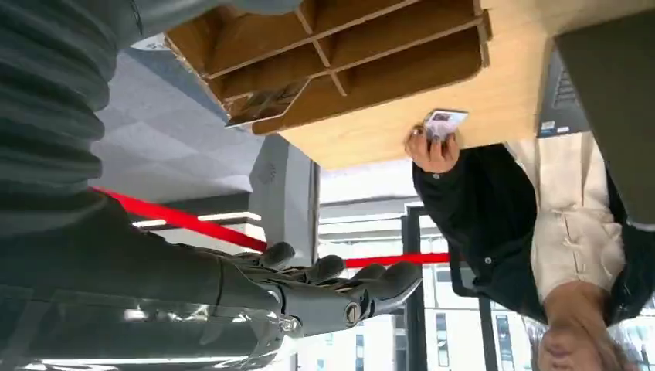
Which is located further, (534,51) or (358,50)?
(534,51)

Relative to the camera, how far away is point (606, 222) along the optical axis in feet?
2.289

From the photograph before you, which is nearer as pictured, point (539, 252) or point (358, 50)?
point (358, 50)

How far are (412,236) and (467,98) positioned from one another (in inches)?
132.62

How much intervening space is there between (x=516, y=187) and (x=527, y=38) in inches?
21.22

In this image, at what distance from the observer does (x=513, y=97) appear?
0.488 m

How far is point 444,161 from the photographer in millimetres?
608

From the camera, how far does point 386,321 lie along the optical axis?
12.161ft

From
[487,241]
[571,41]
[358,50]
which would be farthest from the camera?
[487,241]

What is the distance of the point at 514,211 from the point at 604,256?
19.5 centimetres

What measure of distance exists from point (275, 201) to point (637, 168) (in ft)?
4.178

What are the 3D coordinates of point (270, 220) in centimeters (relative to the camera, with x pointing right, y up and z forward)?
(-24.0, -13.7, 140.3)

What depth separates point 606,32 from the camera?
342mm

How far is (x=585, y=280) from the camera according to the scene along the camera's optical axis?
68.6cm

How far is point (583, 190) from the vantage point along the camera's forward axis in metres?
0.714

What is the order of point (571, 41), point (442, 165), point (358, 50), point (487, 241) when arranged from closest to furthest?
point (358, 50), point (571, 41), point (442, 165), point (487, 241)

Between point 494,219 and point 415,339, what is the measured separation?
9.214 ft

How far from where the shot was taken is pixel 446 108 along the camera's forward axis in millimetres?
518

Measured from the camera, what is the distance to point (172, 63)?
1.597 m

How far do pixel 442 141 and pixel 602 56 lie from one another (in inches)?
11.37

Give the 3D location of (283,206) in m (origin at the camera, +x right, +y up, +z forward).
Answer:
(-0.184, -0.078, 1.401)

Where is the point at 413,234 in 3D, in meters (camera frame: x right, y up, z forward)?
(0.952, -0.517, 3.716)

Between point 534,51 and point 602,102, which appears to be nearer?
point 602,102
